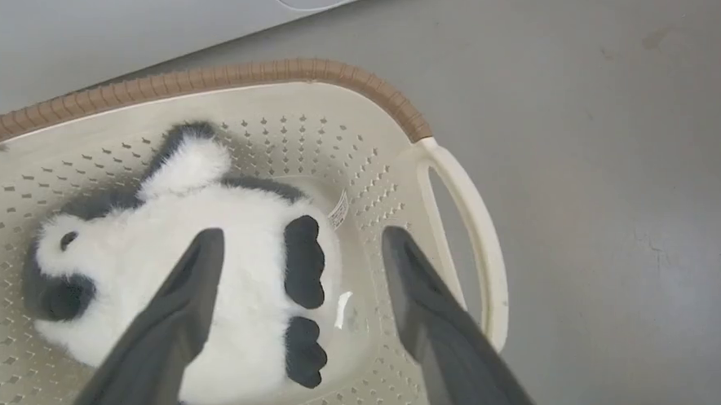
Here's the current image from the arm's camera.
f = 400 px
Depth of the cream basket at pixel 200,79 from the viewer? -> around 20.4 cm
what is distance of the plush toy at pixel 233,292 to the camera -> around 21.4 cm
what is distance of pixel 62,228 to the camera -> around 23.8 cm
